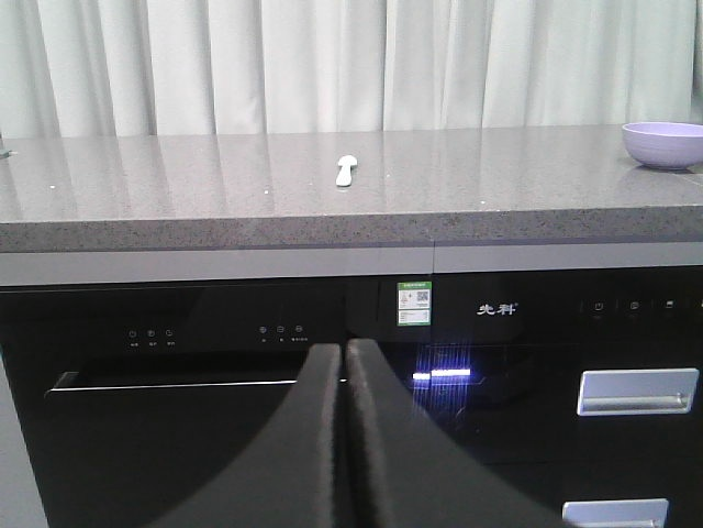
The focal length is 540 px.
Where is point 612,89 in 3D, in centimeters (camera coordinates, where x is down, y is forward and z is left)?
(-34.7, 125.6, -62.3)

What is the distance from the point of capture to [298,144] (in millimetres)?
1131

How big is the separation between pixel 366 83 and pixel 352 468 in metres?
1.211

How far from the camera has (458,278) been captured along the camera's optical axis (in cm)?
72.6

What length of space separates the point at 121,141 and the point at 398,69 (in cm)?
63.3

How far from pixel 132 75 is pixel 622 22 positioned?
1.100 metres

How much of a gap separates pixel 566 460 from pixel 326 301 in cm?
44.5

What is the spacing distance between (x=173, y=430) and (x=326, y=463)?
796 millimetres

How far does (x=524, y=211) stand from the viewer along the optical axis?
0.675 meters

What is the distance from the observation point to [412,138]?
46.04 inches

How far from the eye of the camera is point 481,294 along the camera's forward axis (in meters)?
0.733

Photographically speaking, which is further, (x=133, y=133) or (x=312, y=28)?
(x=133, y=133)

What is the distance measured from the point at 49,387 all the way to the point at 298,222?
0.425 m

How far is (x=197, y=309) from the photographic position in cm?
73.7

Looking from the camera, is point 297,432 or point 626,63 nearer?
point 297,432

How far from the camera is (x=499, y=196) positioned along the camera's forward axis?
2.420 ft

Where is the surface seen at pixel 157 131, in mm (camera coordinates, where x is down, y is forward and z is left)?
(-259, 1291, 422)

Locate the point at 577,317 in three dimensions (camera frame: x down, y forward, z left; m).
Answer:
(0.101, 0.747, -0.323)

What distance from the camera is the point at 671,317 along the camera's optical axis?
0.747 metres

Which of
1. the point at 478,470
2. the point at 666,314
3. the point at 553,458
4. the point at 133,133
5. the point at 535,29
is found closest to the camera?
the point at 478,470

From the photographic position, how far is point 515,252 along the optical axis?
70.8 centimetres

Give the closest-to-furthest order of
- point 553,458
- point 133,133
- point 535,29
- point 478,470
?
point 478,470
point 553,458
point 535,29
point 133,133

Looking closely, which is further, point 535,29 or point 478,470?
point 535,29
